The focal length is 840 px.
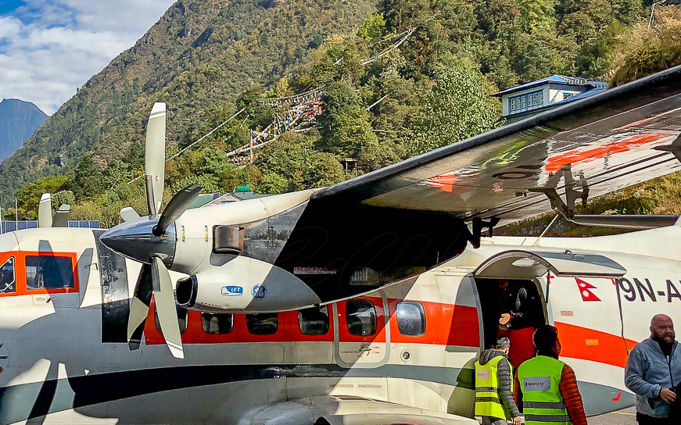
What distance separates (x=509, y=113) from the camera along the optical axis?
57910 millimetres

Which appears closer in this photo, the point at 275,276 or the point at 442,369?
the point at 275,276

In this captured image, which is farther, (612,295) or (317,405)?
(612,295)

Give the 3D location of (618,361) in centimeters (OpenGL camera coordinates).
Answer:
(345, -189, -1128)

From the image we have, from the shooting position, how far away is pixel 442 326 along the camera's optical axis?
1052 cm

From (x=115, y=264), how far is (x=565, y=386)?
472 cm

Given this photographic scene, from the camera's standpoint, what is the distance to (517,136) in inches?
291

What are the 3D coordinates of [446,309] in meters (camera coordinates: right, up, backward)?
(1.25, -1.19, -10.58)

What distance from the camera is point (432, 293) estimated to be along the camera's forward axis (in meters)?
10.6

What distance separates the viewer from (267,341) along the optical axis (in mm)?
9524

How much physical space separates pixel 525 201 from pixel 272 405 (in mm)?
3722

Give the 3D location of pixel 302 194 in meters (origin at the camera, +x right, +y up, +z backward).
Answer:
(-0.40, 0.18, -8.79)

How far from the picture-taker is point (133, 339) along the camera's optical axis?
29.2 ft

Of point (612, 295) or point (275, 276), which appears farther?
point (612, 295)

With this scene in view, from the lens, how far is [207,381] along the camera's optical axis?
9.21 m

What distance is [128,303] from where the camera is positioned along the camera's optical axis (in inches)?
353

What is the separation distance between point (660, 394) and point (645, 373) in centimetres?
27

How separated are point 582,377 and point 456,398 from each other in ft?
5.46

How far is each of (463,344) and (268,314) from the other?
2565mm

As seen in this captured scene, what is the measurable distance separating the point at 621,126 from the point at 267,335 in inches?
169

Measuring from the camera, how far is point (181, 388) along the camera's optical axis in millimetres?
9098
